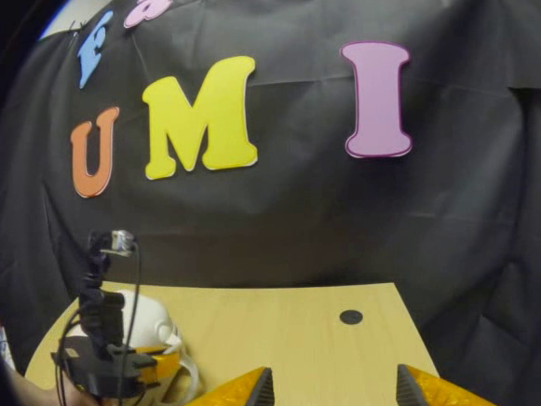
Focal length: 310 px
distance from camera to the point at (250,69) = 27 inches
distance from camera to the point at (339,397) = 15 inches
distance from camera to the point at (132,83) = 31 inches
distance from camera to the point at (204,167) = 30 inches
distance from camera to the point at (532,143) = 23 inches
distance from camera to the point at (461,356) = 31 inches
